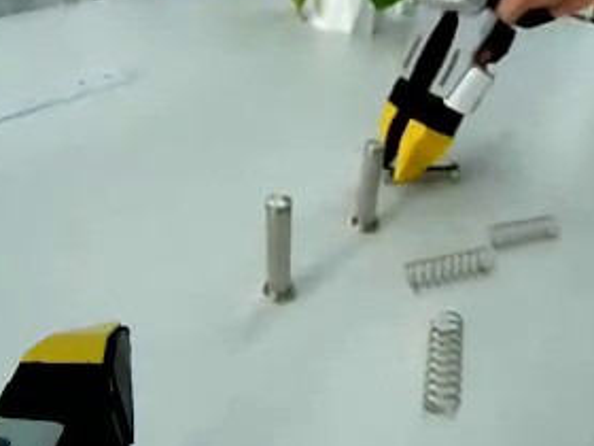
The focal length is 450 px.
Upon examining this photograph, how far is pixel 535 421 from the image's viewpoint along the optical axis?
6.66 inches

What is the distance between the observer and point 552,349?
0.202m

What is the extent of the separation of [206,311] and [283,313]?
39 mm

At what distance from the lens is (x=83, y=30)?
66.5 cm

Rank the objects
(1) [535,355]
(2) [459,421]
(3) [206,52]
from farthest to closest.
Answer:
(3) [206,52] → (1) [535,355] → (2) [459,421]

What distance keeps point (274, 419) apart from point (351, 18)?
0.679 m

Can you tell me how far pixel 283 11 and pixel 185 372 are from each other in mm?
827

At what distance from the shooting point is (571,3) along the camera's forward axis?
0.236 m

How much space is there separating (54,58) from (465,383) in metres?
0.619

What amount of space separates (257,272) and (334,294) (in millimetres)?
44

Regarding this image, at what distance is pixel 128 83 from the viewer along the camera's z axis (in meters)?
0.470

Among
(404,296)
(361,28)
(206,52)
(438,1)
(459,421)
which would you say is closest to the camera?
(459,421)

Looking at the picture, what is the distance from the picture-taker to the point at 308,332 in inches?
8.53

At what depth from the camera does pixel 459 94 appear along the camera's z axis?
270 mm

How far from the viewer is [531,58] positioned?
71.7cm

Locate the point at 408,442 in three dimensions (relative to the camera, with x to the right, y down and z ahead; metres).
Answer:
(0.041, 0.093, 0.168)

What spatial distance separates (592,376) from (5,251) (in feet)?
1.109

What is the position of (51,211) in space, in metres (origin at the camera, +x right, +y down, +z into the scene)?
(-0.169, -0.001, 0.277)

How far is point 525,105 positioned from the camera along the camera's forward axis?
0.497 m

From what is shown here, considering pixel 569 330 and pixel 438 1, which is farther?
pixel 438 1

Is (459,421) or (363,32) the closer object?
(459,421)

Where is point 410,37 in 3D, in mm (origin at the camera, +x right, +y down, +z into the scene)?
(199, -332, 737)

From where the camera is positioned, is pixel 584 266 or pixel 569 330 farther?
pixel 584 266
